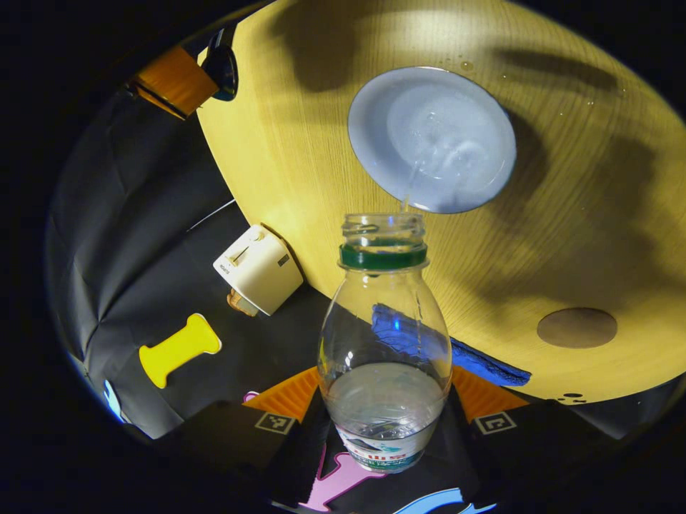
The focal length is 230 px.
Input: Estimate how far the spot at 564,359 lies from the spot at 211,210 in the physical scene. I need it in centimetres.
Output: ~100.0 centimetres
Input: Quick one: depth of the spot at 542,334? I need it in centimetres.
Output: ~17.4 centimetres
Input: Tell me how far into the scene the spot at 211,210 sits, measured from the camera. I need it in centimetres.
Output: ~69.8 centimetres
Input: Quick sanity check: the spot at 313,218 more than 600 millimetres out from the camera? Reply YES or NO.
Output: NO
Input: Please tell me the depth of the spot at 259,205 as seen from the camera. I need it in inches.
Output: ~16.6 inches
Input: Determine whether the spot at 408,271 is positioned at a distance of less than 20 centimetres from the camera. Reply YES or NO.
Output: YES
